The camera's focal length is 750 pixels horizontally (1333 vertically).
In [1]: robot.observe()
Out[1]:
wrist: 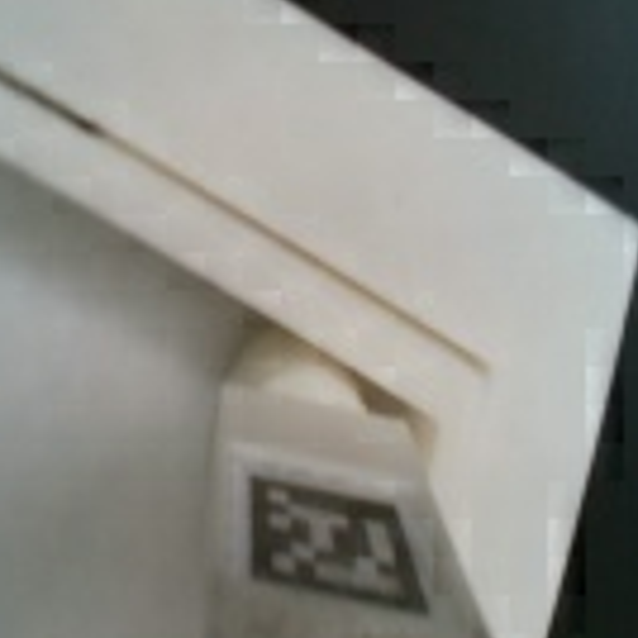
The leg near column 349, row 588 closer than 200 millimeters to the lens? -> yes
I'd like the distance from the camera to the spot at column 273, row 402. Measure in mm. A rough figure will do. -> That's 125 millimeters.
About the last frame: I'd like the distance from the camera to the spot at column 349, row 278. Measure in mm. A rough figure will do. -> 127 millimeters, roughly.
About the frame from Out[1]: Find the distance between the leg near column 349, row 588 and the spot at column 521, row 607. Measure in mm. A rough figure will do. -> About 62 millimeters.
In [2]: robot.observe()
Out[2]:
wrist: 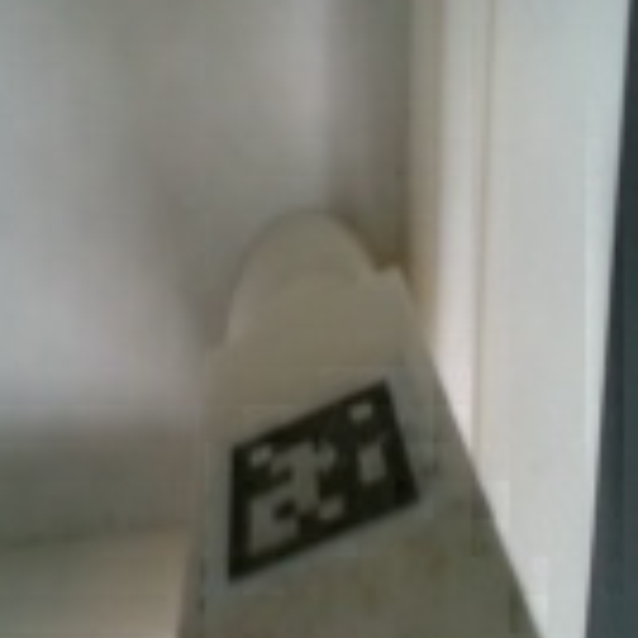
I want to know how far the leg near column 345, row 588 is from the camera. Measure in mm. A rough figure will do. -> It's about 70 millimeters away.
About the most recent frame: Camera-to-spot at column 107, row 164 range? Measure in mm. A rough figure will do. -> Roughly 140 millimeters from the viewpoint.
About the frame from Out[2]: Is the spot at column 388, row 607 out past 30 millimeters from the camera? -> yes
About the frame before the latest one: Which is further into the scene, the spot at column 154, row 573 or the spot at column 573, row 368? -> The spot at column 154, row 573, I'd say.
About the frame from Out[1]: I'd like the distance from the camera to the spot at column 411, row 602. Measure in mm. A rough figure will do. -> Close to 84 millimeters.
